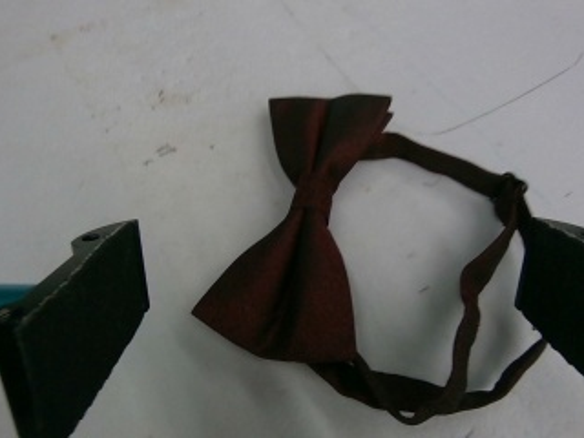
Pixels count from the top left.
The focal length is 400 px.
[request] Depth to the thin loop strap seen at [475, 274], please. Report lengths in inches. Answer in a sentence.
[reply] The picture puts the thin loop strap seen at [475, 274] at a depth of 6.3 inches.
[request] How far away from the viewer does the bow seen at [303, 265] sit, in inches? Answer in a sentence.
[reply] The picture puts the bow seen at [303, 265] at a depth of 5.1 inches.
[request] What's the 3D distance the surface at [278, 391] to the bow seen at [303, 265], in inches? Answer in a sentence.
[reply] The Euclidean distance from the surface at [278, 391] to the bow seen at [303, 265] measures 1.9 inches.
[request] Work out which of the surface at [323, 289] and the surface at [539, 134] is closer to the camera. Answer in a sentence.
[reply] Of the surface at [323, 289] and the surface at [539, 134], the one in front from the camera's view is the surface at [323, 289].
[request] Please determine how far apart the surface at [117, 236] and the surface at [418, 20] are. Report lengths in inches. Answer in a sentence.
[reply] In the real scene, the surface at [117, 236] and the surface at [418, 20] are separated by 8.7 inches, point to point.
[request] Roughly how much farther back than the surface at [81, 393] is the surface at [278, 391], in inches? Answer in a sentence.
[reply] From the camera, the surface at [278, 391] is more distant than the surface at [81, 393] by 2.8 inches.
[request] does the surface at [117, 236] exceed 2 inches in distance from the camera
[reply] yes
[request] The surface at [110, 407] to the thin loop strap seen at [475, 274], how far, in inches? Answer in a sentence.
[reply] From the surface at [110, 407] to the thin loop strap seen at [475, 274] it is 5.7 inches.
